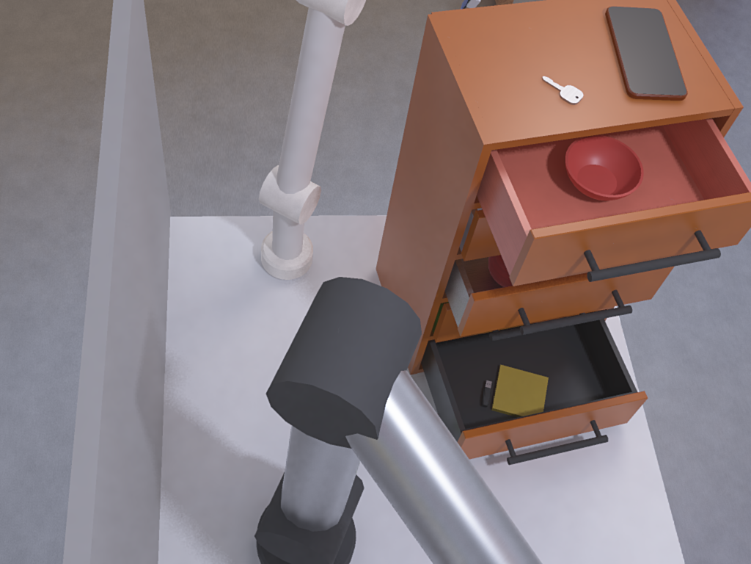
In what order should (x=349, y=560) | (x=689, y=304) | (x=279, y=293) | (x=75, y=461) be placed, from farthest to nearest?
1. (x=689, y=304)
2. (x=279, y=293)
3. (x=349, y=560)
4. (x=75, y=461)

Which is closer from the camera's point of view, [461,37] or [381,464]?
[381,464]

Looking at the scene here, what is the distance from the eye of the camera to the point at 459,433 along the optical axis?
127.7 centimetres

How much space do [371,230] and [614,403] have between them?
0.50m

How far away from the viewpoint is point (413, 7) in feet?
9.37

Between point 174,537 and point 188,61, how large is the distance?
67.88 inches

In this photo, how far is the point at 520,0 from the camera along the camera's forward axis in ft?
9.62

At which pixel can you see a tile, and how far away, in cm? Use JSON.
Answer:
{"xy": [519, 392], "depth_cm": 138.6}

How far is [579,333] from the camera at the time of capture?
146.5 centimetres

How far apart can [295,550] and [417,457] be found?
406 mm

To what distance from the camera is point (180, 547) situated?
1228 millimetres

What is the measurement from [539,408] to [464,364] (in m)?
0.13

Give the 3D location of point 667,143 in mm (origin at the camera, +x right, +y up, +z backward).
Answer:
(361, 171, -1129)

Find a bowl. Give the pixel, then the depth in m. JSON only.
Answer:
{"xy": [603, 167], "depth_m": 1.090}

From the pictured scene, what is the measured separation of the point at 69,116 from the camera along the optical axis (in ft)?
8.10

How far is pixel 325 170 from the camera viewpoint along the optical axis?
2.47m

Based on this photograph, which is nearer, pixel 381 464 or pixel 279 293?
pixel 381 464

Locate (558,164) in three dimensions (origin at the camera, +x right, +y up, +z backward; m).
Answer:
(0.219, 0.140, -1.090)

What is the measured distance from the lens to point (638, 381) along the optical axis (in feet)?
7.30
